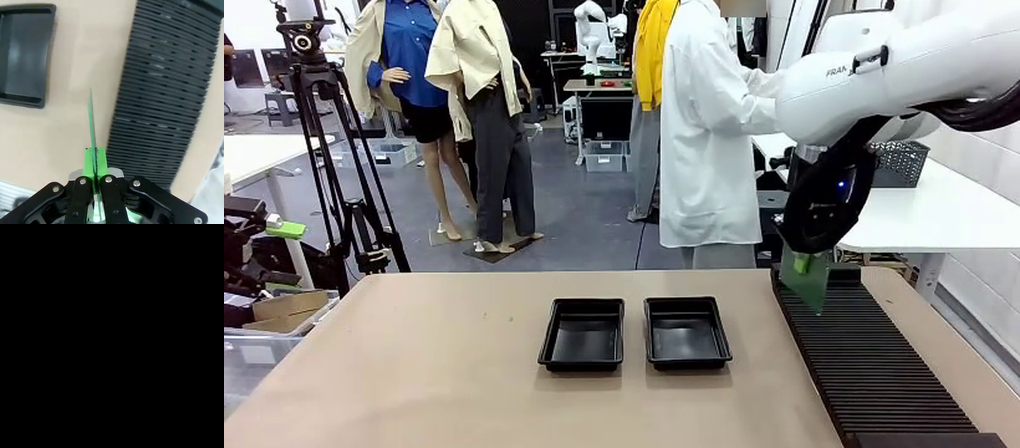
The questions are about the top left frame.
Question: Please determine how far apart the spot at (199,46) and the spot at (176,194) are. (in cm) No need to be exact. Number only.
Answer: 39

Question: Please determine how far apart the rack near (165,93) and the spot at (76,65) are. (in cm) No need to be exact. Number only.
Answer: 17

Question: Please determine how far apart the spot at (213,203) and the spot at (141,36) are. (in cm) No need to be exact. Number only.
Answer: 153

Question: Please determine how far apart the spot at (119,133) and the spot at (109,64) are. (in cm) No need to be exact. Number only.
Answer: 13

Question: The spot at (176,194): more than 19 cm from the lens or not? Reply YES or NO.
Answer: YES

